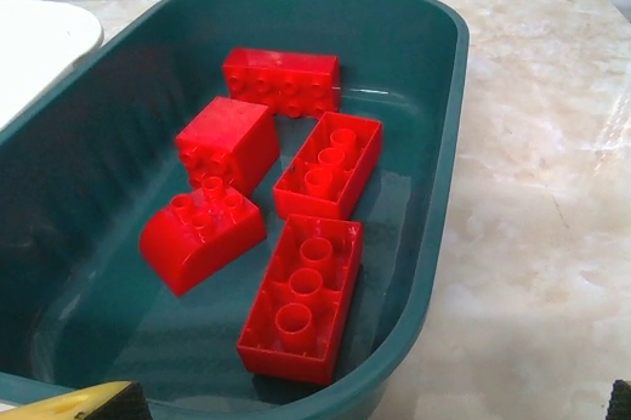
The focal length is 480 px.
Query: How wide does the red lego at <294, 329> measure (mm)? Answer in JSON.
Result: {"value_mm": 34}
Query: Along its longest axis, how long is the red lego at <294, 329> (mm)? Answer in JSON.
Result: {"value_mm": 65}
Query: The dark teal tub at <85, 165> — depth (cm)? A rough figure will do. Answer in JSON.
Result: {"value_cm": 21}
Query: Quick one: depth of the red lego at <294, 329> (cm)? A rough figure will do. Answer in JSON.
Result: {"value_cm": 18}
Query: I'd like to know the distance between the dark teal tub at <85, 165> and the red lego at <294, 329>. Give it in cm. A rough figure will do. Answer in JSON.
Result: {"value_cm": 12}
